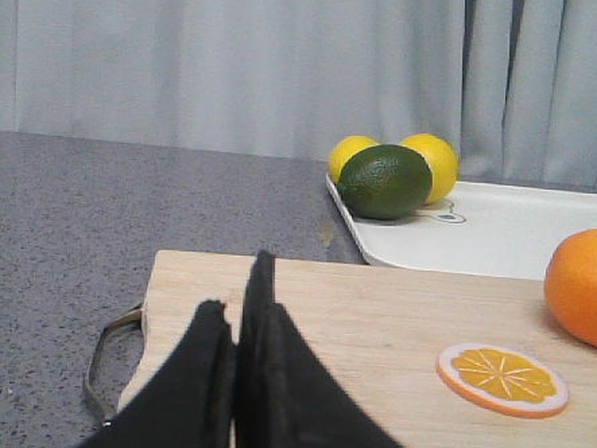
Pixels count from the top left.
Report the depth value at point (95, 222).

Maybe 19.3in.

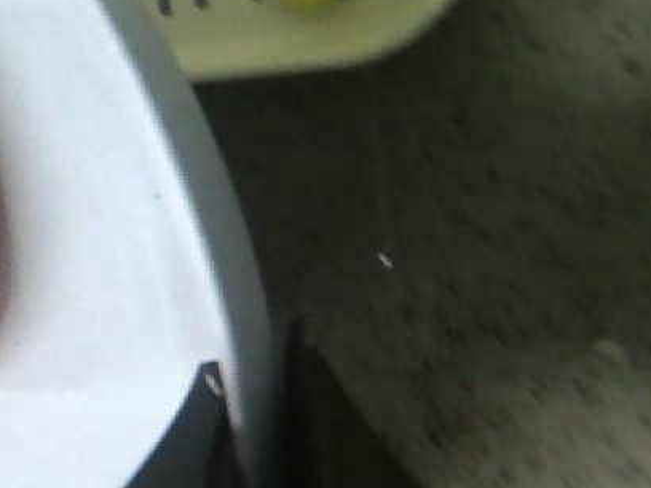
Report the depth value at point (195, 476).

Maybe 3.2in.

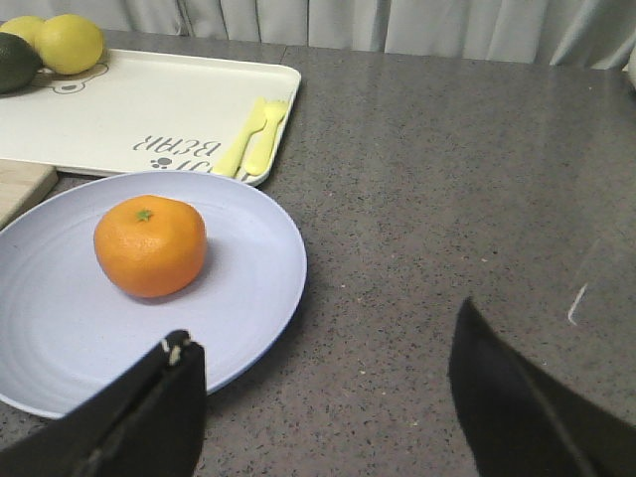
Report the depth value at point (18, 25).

Maybe 23.1in.

